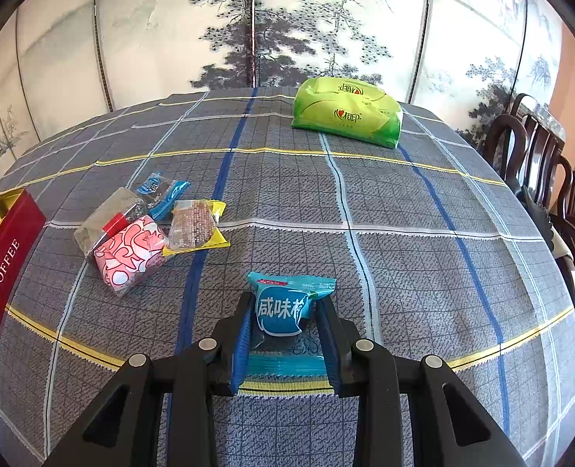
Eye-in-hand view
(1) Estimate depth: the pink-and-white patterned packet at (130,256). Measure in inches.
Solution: 5 in
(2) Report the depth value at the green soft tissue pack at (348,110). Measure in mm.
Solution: 243 mm
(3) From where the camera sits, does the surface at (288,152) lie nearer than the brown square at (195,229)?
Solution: no
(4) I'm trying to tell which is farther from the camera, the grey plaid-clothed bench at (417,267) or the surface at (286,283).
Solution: the grey plaid-clothed bench at (417,267)
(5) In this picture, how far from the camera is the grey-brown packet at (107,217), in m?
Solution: 0.13 m
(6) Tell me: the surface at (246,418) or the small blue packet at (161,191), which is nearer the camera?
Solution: the surface at (246,418)
